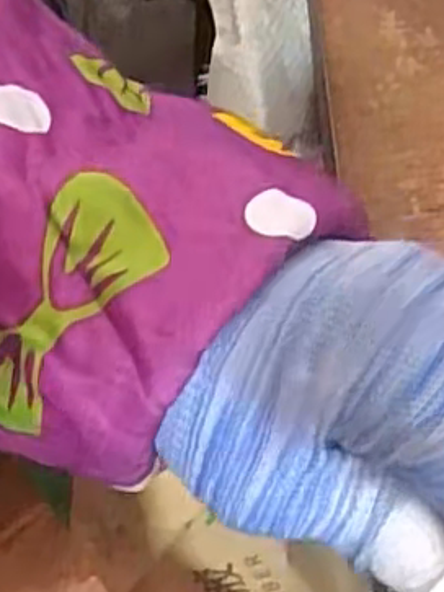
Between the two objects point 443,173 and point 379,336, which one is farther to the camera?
point 443,173

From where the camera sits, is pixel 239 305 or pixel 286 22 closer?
pixel 239 305

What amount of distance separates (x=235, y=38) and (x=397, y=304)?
0.994ft

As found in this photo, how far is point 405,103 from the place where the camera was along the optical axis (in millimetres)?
387

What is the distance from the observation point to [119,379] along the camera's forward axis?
0.20m

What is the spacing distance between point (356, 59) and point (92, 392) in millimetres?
250

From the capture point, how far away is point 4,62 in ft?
0.77

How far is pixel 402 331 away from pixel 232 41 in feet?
1.01

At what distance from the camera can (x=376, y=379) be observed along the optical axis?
0.18m

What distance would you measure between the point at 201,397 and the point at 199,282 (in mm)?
24

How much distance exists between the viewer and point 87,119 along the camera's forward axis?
239mm

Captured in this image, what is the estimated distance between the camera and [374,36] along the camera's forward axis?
0.41m

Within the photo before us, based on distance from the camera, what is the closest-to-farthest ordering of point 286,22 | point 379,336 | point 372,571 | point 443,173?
point 379,336 < point 372,571 < point 443,173 < point 286,22

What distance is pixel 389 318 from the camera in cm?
18.2

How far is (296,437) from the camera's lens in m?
0.19

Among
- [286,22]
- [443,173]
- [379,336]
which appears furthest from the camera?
[286,22]

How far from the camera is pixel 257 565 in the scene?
0.62 meters

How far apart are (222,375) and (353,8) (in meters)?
0.28

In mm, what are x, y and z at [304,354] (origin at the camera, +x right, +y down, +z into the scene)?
(17, 12, 186)

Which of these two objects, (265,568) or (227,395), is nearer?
(227,395)

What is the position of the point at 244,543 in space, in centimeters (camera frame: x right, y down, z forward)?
(1.5, 16.1, 61.1)

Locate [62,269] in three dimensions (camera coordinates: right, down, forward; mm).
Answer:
(-35, -6, 209)
